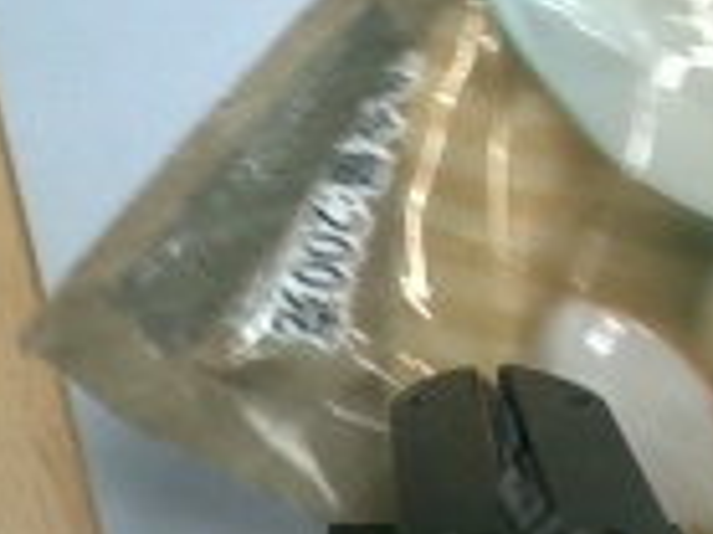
In this image, the depth of pixel (197, 59) is roughly 171 millimeters.
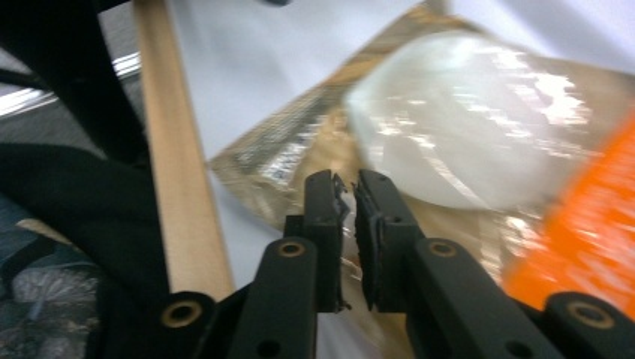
In this image, the depth of pixel (385, 21) is roughly 191 millimeters.
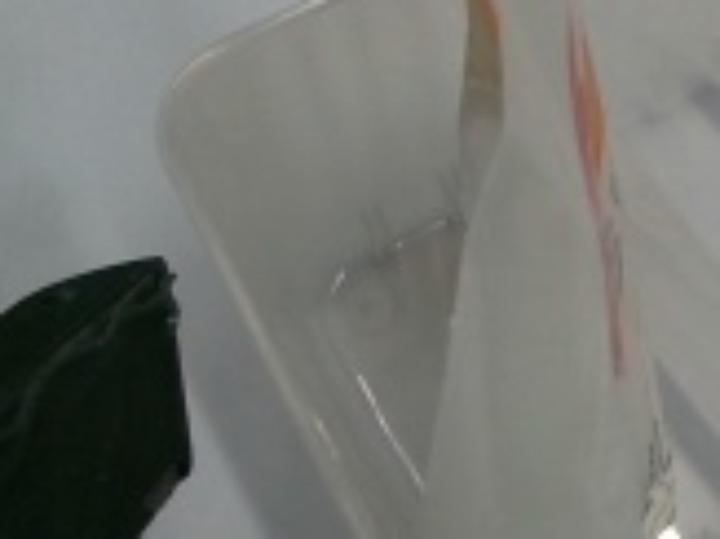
In this image, the depth of pixel (125, 108) is roughly 337 millimeters.
